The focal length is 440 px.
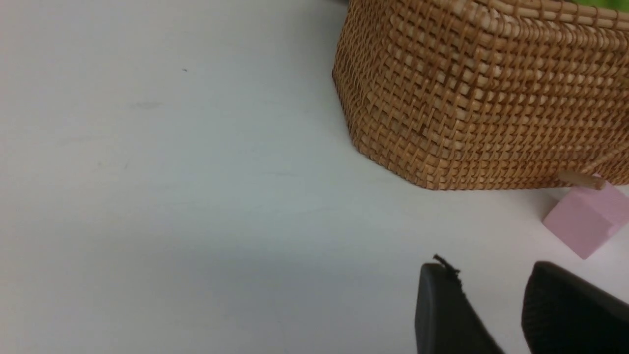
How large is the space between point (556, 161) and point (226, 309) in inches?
9.34

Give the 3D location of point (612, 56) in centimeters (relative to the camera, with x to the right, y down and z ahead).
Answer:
(16.3, -7.0, 24.6)

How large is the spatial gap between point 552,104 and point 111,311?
0.853ft

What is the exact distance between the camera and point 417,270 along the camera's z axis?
0.251m

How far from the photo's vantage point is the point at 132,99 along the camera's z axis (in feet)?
0.991

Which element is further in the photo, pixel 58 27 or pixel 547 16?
pixel 58 27

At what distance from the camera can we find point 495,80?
0.242 m

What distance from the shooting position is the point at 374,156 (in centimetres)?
30.6

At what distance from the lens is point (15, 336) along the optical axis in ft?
0.599

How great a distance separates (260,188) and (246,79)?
0.383ft

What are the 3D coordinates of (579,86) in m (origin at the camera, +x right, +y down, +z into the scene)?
(0.151, -0.055, 0.256)

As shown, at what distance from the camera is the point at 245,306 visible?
0.702 ft

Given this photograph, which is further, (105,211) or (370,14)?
(370,14)

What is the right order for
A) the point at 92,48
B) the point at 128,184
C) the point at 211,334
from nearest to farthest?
the point at 211,334
the point at 128,184
the point at 92,48

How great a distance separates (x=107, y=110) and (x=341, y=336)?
8.07 inches

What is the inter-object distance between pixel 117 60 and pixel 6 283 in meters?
0.190

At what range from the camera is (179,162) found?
270mm

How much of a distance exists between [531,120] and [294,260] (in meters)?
0.165

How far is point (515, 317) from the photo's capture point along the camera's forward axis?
243 millimetres

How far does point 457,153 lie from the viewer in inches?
10.92

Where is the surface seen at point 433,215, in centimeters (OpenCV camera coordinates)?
(7.5, 2.1, 28.6)

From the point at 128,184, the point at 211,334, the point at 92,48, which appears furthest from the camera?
the point at 92,48

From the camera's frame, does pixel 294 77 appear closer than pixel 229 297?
No
